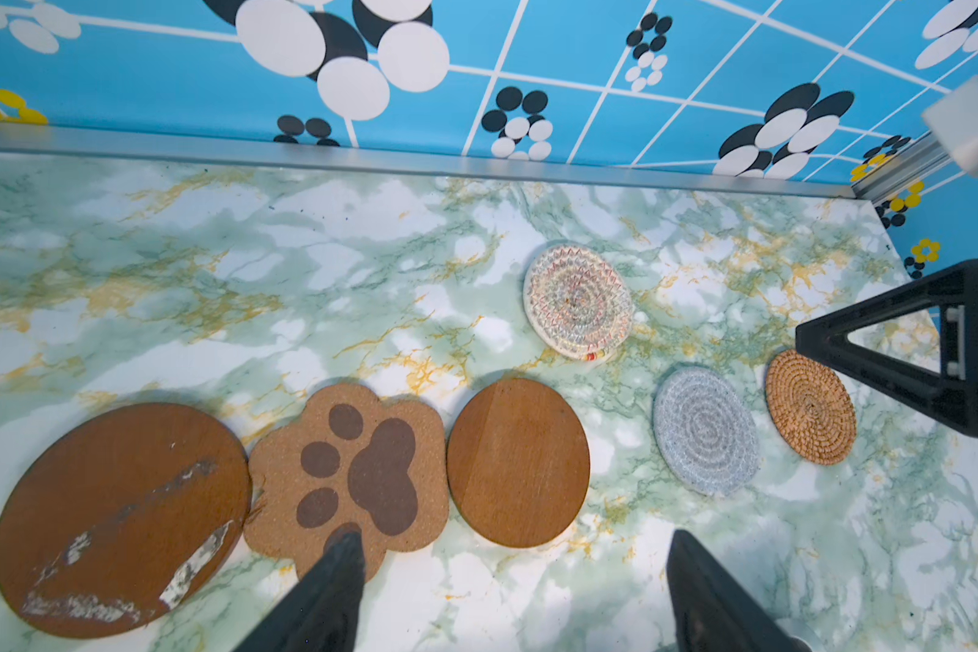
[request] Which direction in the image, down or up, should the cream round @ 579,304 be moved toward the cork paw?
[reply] down
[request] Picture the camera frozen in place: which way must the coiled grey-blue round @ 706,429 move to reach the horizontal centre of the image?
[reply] left
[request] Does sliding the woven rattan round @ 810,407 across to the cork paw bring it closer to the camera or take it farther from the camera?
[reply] closer
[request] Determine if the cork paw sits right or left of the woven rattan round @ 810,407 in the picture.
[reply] left
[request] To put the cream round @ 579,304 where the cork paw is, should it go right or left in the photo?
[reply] left
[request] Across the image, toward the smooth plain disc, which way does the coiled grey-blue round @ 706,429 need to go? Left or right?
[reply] left
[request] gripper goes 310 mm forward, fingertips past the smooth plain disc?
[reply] Yes.
